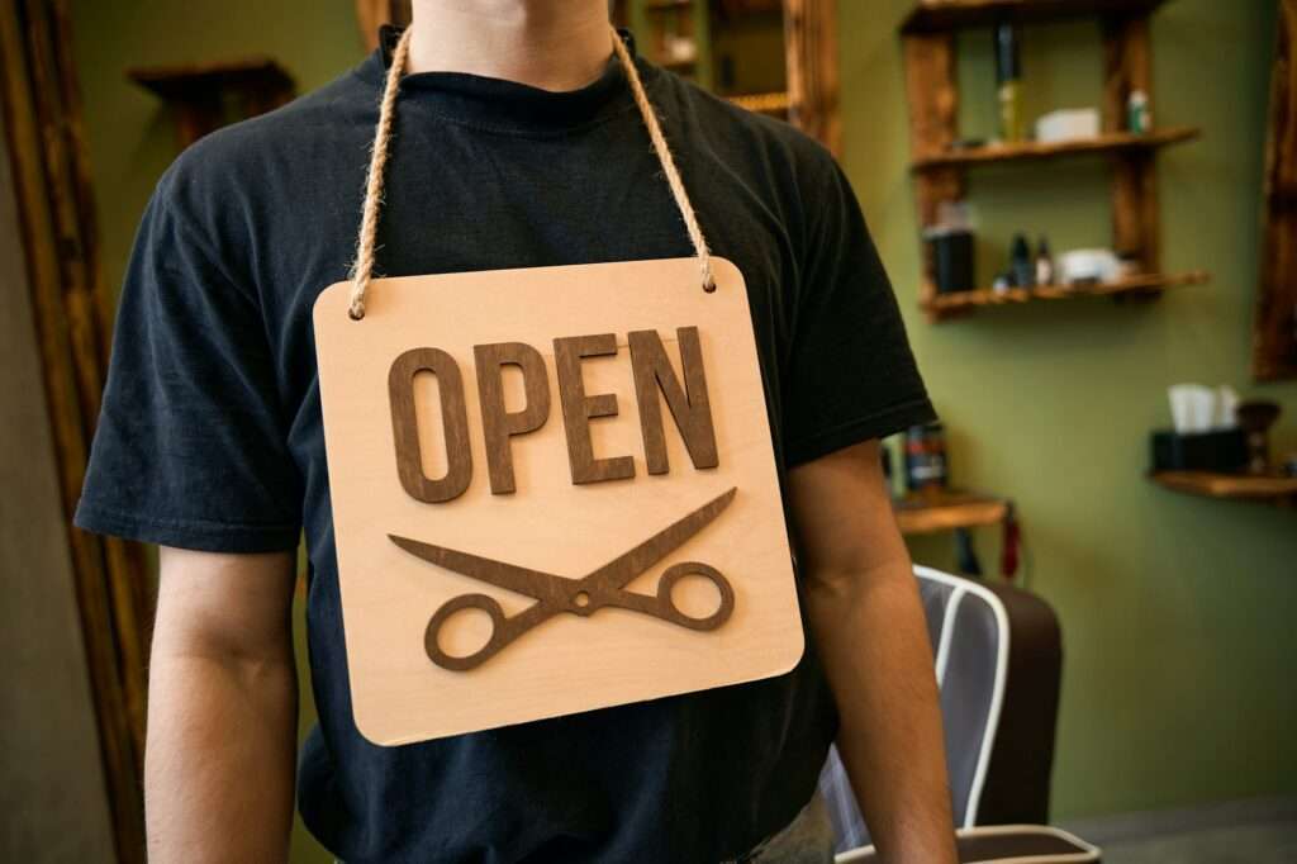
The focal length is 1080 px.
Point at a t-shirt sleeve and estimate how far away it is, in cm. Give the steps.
Pixel: (191, 403)
Edge pixels: (170, 172), (204, 549)
Size in the image = sqrt((204 - 170)^2 + (549 - 172)^2) = 379 px
Actual size ≈ 23.9 cm
Depth = focal length * actual size / size in the image = 1080 * 23.9 / 379 = 68.1 cm
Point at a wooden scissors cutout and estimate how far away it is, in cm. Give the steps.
Pixel: (575, 588)
Edge pixels: (432, 616), (712, 568)
Size in the image = sqrt((712 - 432)^2 + (616 - 568)^2) = 284 px
Actual size ≈ 17.0 cm
Depth = focal length * actual size / size in the image = 1080 * 17.0 / 284 = 64.6 cm
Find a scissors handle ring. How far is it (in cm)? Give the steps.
Pixel: (479, 653)
Edge pixels: (428, 654), (503, 609)
Size in the image = sqrt((503 - 428)^2 + (654 - 609)^2) = 87 px
Actual size ≈ 5.1 cm
Depth = focal length * actual size / size in the image = 1080 * 5.1 / 87 = 63.3 cm
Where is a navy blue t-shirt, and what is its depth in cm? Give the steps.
Pixel: (485, 214)
Edge pixels: (342, 77), (673, 857)
Size in the image = sqrt((673 - 342)^2 + (857 - 77)^2) = 847 px
Actual size ≈ 55.1 cm
Depth = focal length * actual size / size in the image = 1080 * 55.1 / 847 = 70.3 cm
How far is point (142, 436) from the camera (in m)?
0.689
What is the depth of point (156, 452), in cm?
68.6
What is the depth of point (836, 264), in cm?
82.1
